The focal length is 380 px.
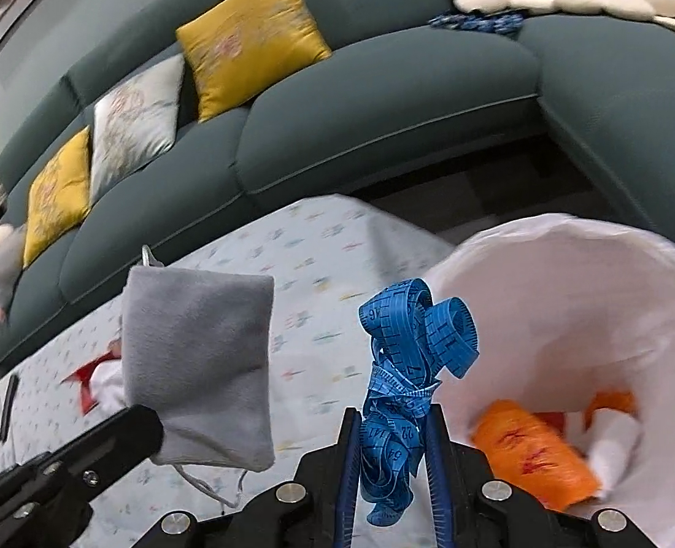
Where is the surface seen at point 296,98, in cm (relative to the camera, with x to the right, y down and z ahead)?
(-11.0, -42.0, 84.0)

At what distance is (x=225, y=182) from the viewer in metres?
0.819

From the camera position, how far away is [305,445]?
25.4 cm

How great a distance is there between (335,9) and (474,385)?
45.93 inches

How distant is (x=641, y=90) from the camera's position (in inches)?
16.79

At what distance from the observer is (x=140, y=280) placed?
0.429ft

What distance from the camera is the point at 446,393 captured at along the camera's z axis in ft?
0.948

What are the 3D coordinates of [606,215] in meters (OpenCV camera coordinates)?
(0.660, -0.173, 0.774)

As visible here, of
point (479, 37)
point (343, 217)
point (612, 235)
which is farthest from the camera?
point (479, 37)

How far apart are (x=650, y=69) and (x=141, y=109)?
4.273 ft

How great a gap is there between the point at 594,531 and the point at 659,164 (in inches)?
21.04

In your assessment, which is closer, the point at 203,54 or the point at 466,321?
the point at 466,321

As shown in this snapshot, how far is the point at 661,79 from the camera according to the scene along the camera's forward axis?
419mm

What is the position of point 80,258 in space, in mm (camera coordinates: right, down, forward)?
(-766, -75, 938)

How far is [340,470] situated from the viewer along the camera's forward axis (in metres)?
0.082

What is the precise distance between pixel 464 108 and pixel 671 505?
0.751 meters

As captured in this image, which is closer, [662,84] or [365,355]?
[365,355]

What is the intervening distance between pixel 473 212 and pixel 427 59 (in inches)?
16.28

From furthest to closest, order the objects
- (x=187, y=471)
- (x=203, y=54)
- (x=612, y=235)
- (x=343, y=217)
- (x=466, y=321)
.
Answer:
(x=203, y=54) → (x=343, y=217) → (x=187, y=471) → (x=612, y=235) → (x=466, y=321)

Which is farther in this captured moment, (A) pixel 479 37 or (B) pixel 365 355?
(A) pixel 479 37

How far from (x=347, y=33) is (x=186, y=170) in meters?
0.641

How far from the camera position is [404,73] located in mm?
731

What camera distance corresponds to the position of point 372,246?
0.363m
